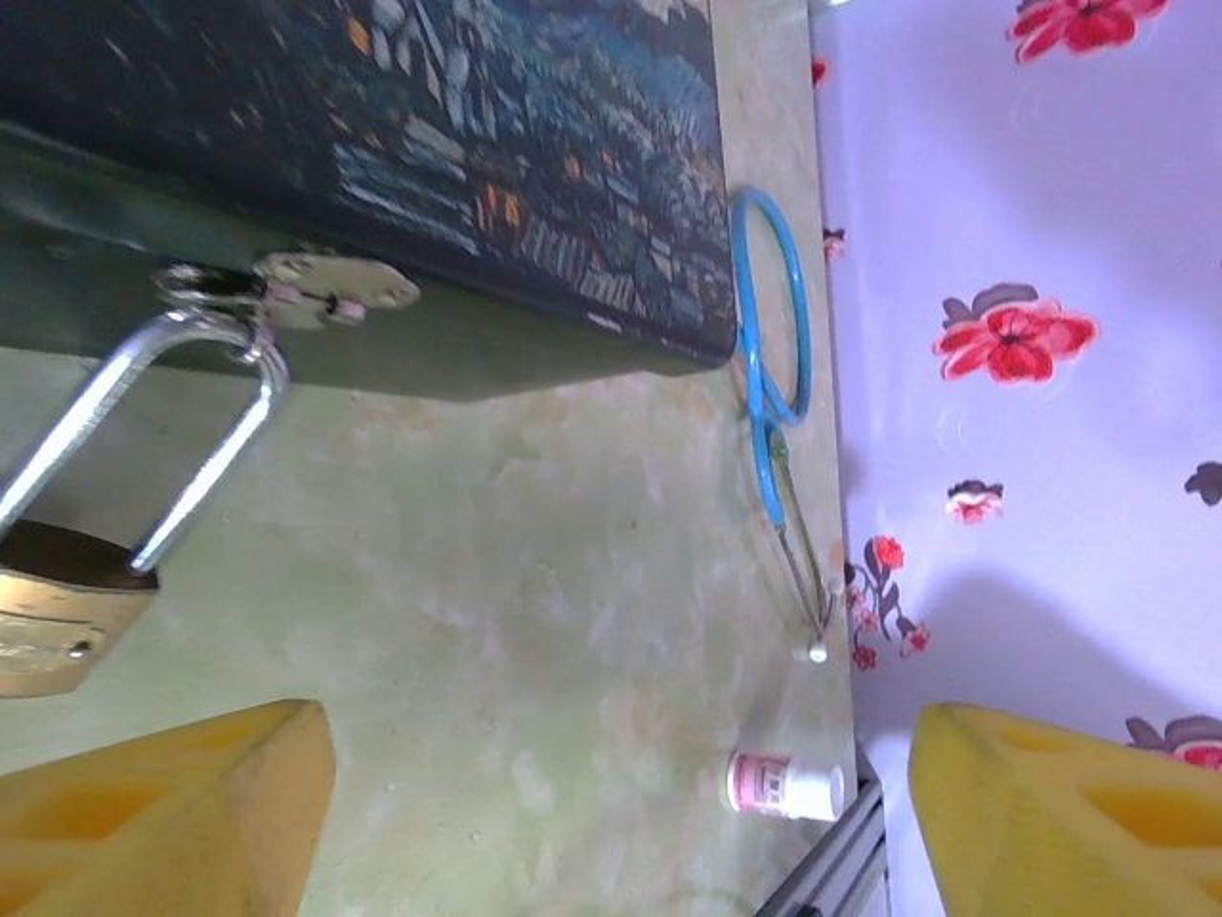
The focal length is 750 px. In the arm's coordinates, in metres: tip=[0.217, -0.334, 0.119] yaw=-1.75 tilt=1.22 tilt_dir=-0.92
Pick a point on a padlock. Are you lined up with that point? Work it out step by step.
Padlock: pixel (46, 606)
Spot straight below the gripper: (150, 672)
Offset right in the picture: about -0.030 m
Offset up in the picture: about 0.011 m
Picture right, in the arm's axes = (cos(yaw), sin(yaw)) = (cos(-1.75), sin(-1.75)) = (-0.178, -0.984)
Picture up, in the arm's axes = (-sin(yaw), cos(yaw)) = (0.984, -0.178)
Move = offset right * picture right + offset up * picture up = -0.030 * (-0.178, -0.984) + 0.011 * (0.984, -0.178) = (0.016, 0.028) m
Goal = tip + move = (0.217, -0.334) + (0.016, 0.028) = (0.233, -0.306) m
Length of the move = sqrt(0.016^2 + 0.028^2) = 0.032 m
Lined up (within 0.02 m)? 0.032 >= 0.02, so no
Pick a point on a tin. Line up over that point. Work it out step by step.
Tin: pixel (478, 153)
Spot straight below the gripper: (150, 672)
Offset right in the picture: about -0.015 m, after correcting for the viewing angle (in raw pixels, the point is right of the landing spot)
Offset up in the picture: about 0.077 m
Picture right, in the arm's axes = (cos(yaw), sin(yaw)) = (cos(-1.75), sin(-1.75)) = (-0.178, -0.984)
Picture up, in the arm's axes = (-sin(yaw), cos(yaw)) = (0.984, -0.178)
Move = offset right * picture right + offset up * picture up = -0.015 * (-0.178, -0.984) + 0.077 * (0.984, -0.178) = (0.078, 0.001) m
Goal = tip + move = (0.217, -0.334) + (0.078, 0.001) = (0.295, -0.333) m
Length of the move = sqrt(0.078^2 + 0.001^2) = 0.078 m
Lined up already (within 0.02 m)? 0.078 >= 0.02, so no
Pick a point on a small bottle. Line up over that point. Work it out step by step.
Small bottle: pixel (781, 786)
Spot straight below the gripper: (150, 672)
Offset right in the picture: about 0.288 m
Offset up in the picture: about -0.054 m
Picture right, in the arm's axes = (cos(yaw), sin(yaw)) = (cos(-1.75), sin(-1.75)) = (-0.178, -0.984)
Picture up, in the arm's axes = (-sin(yaw), cos(yaw)) = (0.984, -0.178)
Move = offset right * picture right + offset up * picture up = 0.288 * (-0.178, -0.984) + (-0.054) * (0.984, -0.178) = (-0.104, -0.274) m
Goal = tip + move = (0.217, -0.334) + (-0.104, -0.274) = (0.113, -0.608) m
Length of the move = sqrt((-0.104)^2 + (-0.274)^2) = 0.293 m
Lined up already (within 0.02 m)? 0.293 >= 0.02, so no
